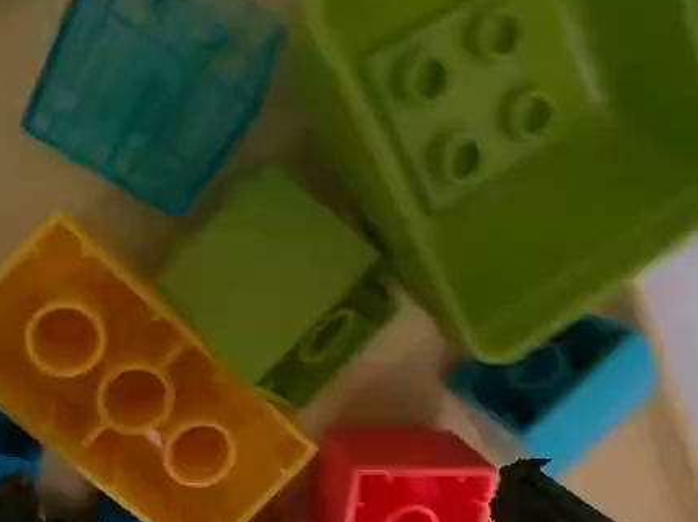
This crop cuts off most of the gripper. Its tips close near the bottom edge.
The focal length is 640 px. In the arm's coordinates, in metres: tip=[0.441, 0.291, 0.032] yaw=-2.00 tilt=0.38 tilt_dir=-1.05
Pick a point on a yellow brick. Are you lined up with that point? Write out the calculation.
Yellow brick: pixel (124, 386)
Going straight down, the gripper lands at: (236, 432)
Error right in the picture ~ -0.021 m
Error up in the picture ~ 0.010 m
Picture right, in the arm's axes = (cos(yaw), sin(yaw)) = (cos(-2.00), sin(-2.00)) = (-0.416, -0.909)
Picture up, in the arm's axes = (-sin(yaw), cos(yaw)) = (0.909, -0.416)
Move = error right * picture right + error up * picture up = -0.021 * (-0.416, -0.909) + 0.010 * (0.909, -0.416) = (0.018, 0.015) m
New position = tip + move = (0.441, 0.291) + (0.018, 0.015) = (0.459, 0.306) m
Distance to move = sqrt(0.018**2 + 0.015**2) = 0.023 m
Lined up (within 0.02 m)? 0.023 >= 0.02, so no
